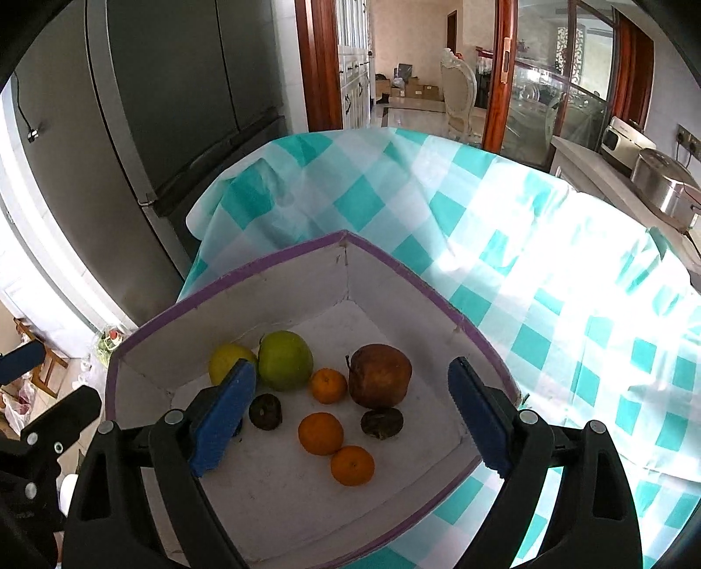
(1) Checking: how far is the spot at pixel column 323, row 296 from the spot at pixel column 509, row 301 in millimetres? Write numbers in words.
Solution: two hundred seventy-five millimetres
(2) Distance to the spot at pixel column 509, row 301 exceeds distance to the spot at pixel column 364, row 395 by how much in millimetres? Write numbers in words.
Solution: one hundred eighteen millimetres
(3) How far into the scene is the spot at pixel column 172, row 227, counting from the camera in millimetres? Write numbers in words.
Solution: four hundred forty-two millimetres
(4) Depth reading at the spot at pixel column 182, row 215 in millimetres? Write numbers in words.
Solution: four hundred sixty-one millimetres
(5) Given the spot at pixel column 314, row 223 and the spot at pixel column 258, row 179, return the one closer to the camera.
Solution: the spot at pixel column 258, row 179
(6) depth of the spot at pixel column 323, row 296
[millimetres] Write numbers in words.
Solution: three hundred forty-one millimetres
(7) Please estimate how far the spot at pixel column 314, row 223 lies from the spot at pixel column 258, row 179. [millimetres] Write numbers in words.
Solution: ninety-three millimetres
